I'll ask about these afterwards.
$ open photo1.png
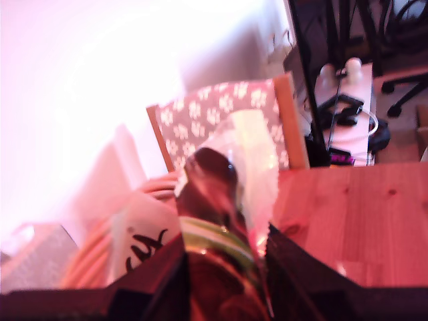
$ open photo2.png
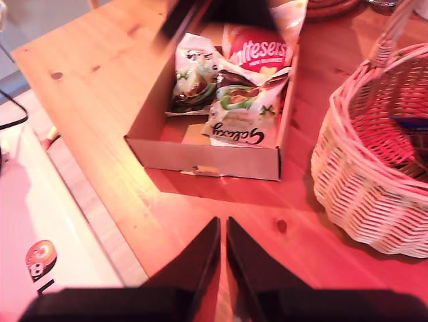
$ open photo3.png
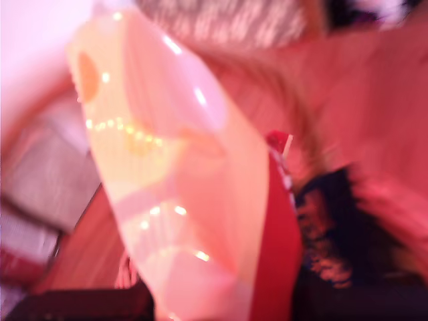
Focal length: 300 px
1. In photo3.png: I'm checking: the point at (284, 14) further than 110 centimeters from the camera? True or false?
False
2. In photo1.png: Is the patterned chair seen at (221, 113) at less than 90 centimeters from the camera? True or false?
True
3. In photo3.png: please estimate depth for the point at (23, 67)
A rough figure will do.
49 centimeters
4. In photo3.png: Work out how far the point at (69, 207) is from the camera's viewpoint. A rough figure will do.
45 centimeters
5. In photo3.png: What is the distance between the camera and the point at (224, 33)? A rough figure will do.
57 centimeters
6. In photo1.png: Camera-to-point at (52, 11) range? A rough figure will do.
57 centimeters
